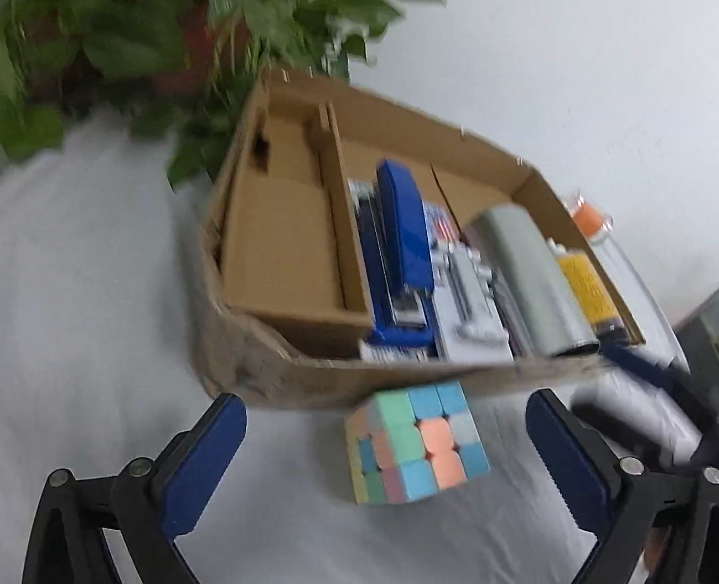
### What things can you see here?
A cardboard box, stapler, puzzle cube, grey cylinder, yellow-labelled bottle, leafy plant and gripper.

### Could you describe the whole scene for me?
An open cardboard box sits on a pale cloth, holding a blue stapler, a grey cylinder and a few other items. A colourful puzzle cube lies just in front of it, between the dark gripper's blue-padded fingers. Green leaves hang at the upper left, and a plain white wall is behind.

### What depth does the camera see the point at (589,217) at, in inches?
24.5

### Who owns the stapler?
The photo can't tell me that.

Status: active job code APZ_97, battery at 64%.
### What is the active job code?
The active job code is APZ_97.

